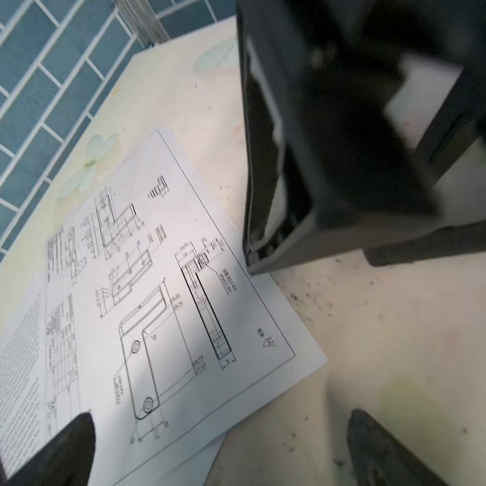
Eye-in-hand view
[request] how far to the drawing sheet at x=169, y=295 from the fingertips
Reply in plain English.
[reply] Around 10.6cm to the drawing sheet at x=169, y=295.
